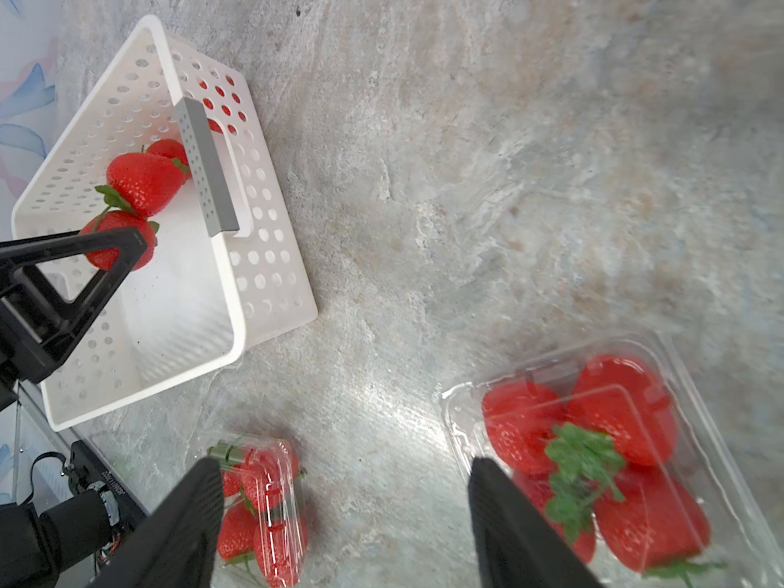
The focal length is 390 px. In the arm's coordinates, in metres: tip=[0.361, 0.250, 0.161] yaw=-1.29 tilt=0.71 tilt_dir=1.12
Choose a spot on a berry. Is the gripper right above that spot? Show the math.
Berry: at (143, 182)
Going straight down, the gripper lands at: (497, 349)
Error right in the image ≈ -0.196 m
Error up in the image ≈ 0.091 m
Image right, in the arm's axes = (cos(yaw), sin(yaw)) = (cos(-1.29), sin(-1.29)) = (0.277, -0.961)
Image up, in the arm's axes = (-sin(yaw), cos(yaw)) = (0.961, 0.277)
Move = error right × image right + error up × image up = -0.196 × (0.277, -0.961) + 0.091 × (0.961, 0.277) = (0.033, 0.214) m
New position = tip + move = (0.361, 0.250) + (0.033, 0.214) = (0.394, 0.464) m
Length of the move = √(0.033² + 0.214²) = 0.217 m
Lined up (within 0.02 m)? 0.217 ≥ 0.02, so no
